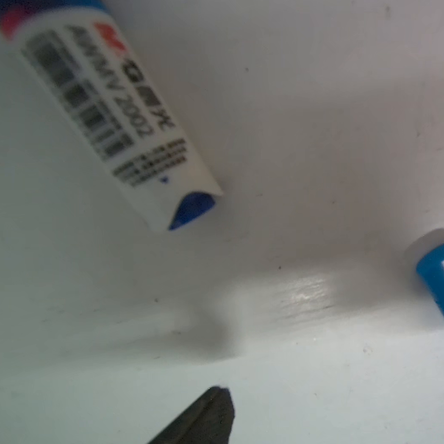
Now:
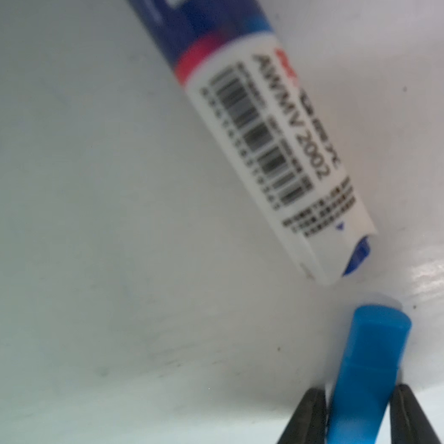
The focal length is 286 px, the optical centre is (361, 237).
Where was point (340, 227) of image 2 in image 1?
[164, 180]
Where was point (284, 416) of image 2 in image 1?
[170, 366]
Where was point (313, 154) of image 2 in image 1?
[134, 115]
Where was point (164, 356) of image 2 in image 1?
[44, 301]
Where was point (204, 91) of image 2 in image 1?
[24, 52]
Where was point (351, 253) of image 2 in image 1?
[179, 204]
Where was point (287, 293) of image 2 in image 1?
[157, 248]
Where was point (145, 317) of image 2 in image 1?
[21, 263]
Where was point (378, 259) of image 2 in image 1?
[238, 220]
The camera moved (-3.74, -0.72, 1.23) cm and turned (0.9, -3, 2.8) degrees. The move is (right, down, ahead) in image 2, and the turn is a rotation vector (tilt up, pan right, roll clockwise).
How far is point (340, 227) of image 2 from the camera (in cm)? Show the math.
In image 1: (164, 180)
Lens distortion: small
Without the rotation = (164, 180) rotated by (-0.9, 3, -2.8) degrees = (184, 195)
Parallax in x = 184 - 340 = -156 px
Pixels from centre = 184 - 361 = -177 px
Depth = (focal length · move right - pixels from centre · move ahead) / parallax = (286 · (-3.74) - (-177) · 1.23) / (-156) = (-1069.64 - (-217.71)) / (-156) = -851.93 / (-156) = 5.5 cm
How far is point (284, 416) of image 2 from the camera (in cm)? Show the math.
In image 1: (170, 366)
Lens distortion: small, but non-square pixels can throw off triangulation
Depth by eye ≈ 9.6 cm
